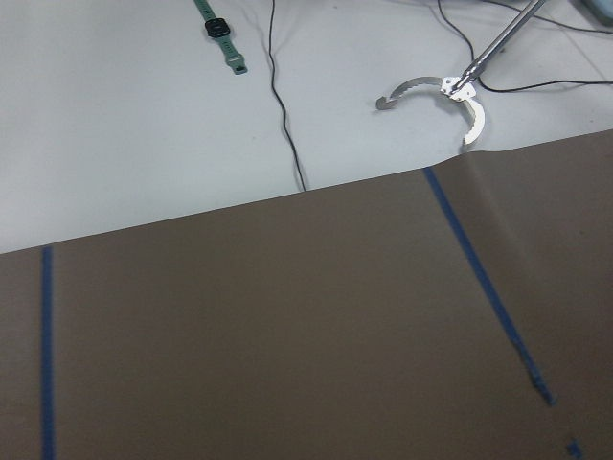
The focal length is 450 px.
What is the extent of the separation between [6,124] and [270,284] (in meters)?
0.518

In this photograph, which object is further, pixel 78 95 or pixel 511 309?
pixel 78 95

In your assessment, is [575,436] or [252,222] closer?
[575,436]

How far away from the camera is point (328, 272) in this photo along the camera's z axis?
1.394ft

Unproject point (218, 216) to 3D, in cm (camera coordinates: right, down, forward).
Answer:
(-9.0, -1.7, 45.5)

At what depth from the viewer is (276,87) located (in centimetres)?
69.4

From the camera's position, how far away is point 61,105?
0.673 m

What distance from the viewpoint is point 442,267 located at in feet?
1.401

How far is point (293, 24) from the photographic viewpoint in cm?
77.0

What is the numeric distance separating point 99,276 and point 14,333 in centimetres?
8.4

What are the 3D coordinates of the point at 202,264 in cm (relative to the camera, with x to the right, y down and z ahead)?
(-10.0, 3.0, 42.9)

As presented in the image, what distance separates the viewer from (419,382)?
0.376m

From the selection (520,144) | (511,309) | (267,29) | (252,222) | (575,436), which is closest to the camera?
(575,436)

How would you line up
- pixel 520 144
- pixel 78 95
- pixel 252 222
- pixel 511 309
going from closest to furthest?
pixel 511 309
pixel 252 222
pixel 520 144
pixel 78 95

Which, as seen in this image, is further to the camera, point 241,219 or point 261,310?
point 241,219

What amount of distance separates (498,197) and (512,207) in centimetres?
1.7

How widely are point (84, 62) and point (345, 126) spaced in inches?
17.18

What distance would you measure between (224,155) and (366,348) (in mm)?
359

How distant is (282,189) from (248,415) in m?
0.314

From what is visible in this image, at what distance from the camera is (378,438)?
35.5 cm

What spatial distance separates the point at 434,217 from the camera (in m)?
0.455

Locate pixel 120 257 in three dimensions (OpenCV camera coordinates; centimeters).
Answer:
(-18.1, 2.4, 43.2)

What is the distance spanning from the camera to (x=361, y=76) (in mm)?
707
